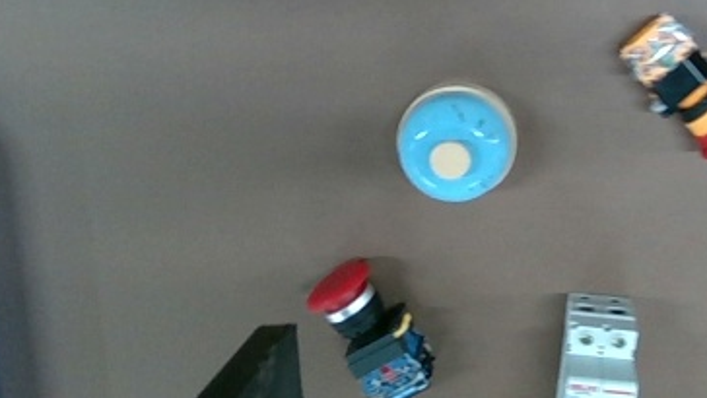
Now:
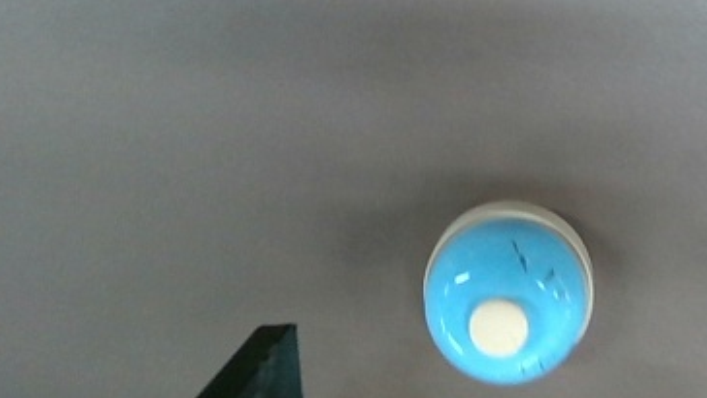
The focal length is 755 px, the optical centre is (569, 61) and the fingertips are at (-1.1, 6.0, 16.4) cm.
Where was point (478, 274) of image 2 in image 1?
[432, 131]
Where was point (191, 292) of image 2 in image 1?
[234, 174]
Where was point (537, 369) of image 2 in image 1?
[481, 187]
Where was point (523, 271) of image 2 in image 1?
[463, 124]
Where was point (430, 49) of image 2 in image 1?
out of view
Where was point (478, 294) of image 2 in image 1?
[434, 142]
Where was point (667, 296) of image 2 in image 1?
[567, 132]
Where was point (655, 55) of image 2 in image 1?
out of view
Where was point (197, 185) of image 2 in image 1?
[227, 99]
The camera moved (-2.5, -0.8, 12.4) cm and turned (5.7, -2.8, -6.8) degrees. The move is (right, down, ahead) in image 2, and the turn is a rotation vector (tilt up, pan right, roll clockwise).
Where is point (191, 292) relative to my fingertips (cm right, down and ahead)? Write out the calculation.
Same point in image 1: (234, 174)
Lens distortion: small
Without the rotation = (234, 174) rotated by (-5.7, 2.8, 6.8) degrees = (257, 210)
Disparity in y = 210 − 292 = -82 px
Pixels from centre = 210 − 61 = 149 px
Depth = (focal length × move down − pixels from centre × move ahead) ÷ disparity = (755 × (-0.8) − 149 × 12.4) ÷ (-82) = (-604 − 1847.6) ÷ (-82) = -2451.6 ÷ (-82) = 29.9 cm
Right of the camera ≈ -15.2 cm
Down from the camera ≈ 9.3 cm
Offset = (right, down, depth) − fingertips = (-15.2, 9.3, 29.9) − (-1.1, 6.0, 16.4) = (-14.1, 3.3, 13.5) cm
Between the fingers? no
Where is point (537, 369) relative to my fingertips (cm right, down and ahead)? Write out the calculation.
Same point in image 1: (481, 187)
Lens distortion: small
Without the rotation = (481, 187) rotated by (-5.7, 2.8, 6.8) degrees = (498, 255)
Disparity in y = 255 − 369 = -114 px
Pixels from centre = 255 − 61 = 194 px
Depth = (focal length × move down − pixels from centre × move ahead) ÷ disparity = (755 × (-0.8) − 194 × 12.4) ÷ (-114) = (-604 − 2405.6) ÷ (-114) = -3009.6 ÷ (-114) = 26.4 cm
Right of the camera = (x − centre x) × depth ÷ focal length = (537 − 569) × 26.4 ÷ 755 = -1.1 cm
Down from the camera = (y − centre y) × depth ÷ focal length = (369 − 61) × 26.4 ÷ 755 = 10.8 cm
Offset = (right, down, depth) − fingertips = (-1.1, 10.8, 26.4) − (-1.1, 6.0, 16.4) = (0.0, 4.8, 10.0) cm
Between the fingers? no
